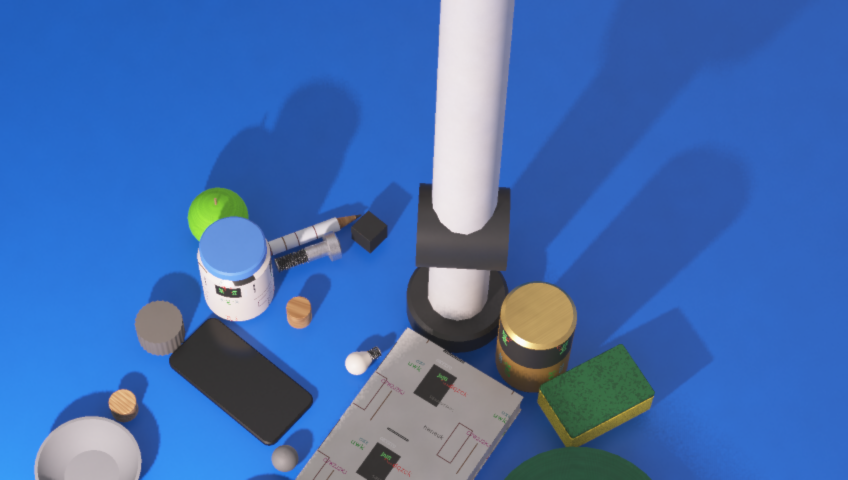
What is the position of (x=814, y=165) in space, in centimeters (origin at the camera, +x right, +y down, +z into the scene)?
(42.2, -8.0, 201.5)

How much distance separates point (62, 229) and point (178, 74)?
22.5 cm

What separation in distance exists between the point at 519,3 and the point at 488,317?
417 millimetres

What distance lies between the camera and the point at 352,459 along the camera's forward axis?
5.937 ft

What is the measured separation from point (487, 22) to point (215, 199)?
1.577ft

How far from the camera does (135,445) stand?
181.4 cm

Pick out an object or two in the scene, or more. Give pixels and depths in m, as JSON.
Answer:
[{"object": "cylinder", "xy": [299, 312], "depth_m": 1.893}, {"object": "ball", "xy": [284, 458], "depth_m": 1.816}]

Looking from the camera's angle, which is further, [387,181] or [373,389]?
[387,181]

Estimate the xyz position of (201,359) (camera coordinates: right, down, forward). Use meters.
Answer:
(-0.225, 0.121, 1.883)

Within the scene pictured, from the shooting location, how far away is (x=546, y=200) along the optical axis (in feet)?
6.52

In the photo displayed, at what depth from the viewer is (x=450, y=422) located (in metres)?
1.83

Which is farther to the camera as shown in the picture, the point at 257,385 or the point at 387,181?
the point at 387,181

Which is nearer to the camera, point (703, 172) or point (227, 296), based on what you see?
point (227, 296)

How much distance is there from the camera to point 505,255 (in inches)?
68.52

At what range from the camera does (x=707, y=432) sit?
1864mm

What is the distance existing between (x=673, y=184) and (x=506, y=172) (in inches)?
7.06

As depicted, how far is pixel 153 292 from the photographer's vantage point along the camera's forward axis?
1928 mm

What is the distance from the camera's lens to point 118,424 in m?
1.82
